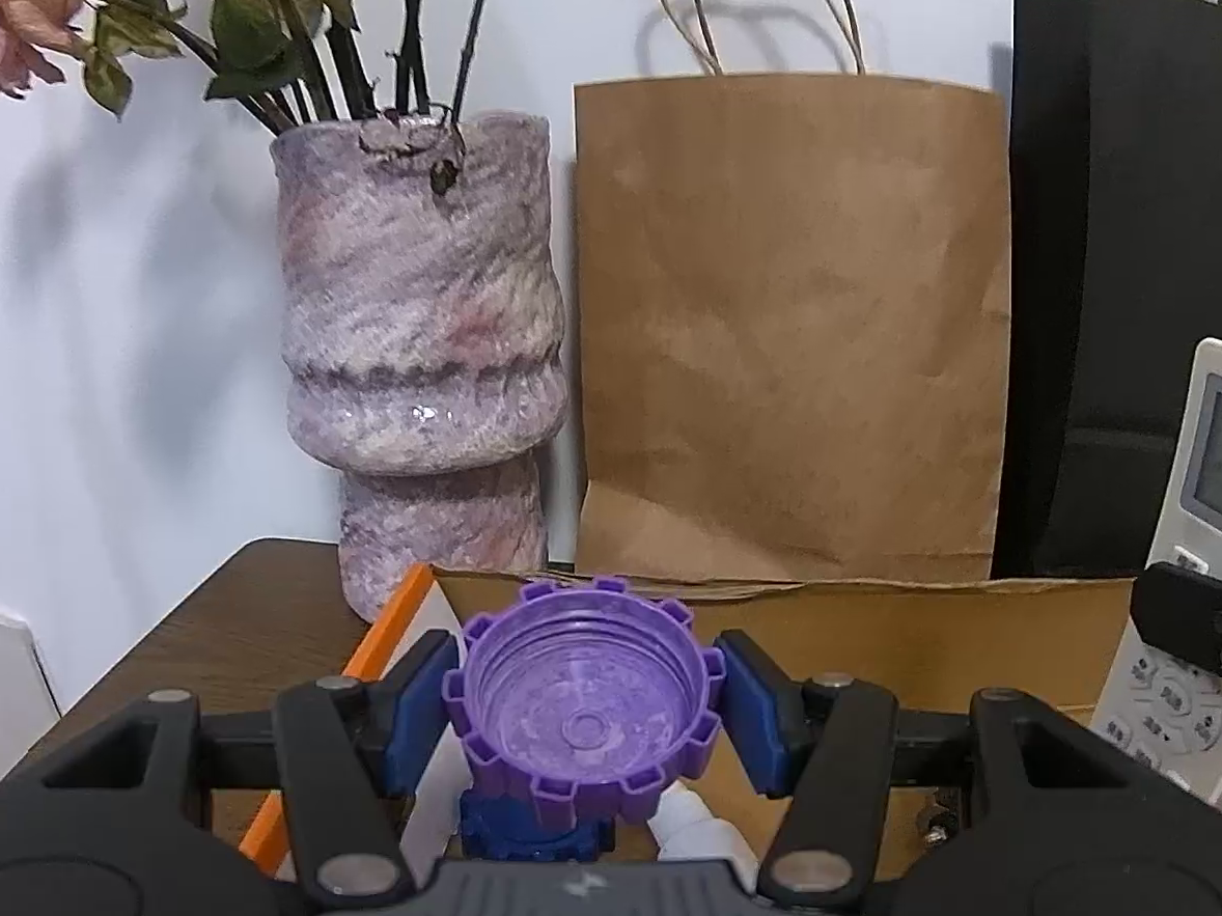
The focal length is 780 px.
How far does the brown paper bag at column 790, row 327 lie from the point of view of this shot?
32.8 cm
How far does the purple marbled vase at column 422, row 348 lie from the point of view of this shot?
29.5 cm
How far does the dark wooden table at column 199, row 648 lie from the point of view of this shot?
34.8 cm
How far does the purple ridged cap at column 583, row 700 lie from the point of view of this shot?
13.9 cm
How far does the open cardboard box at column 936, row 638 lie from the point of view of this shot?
28.3 cm
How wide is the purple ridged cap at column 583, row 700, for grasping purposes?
4.8 cm
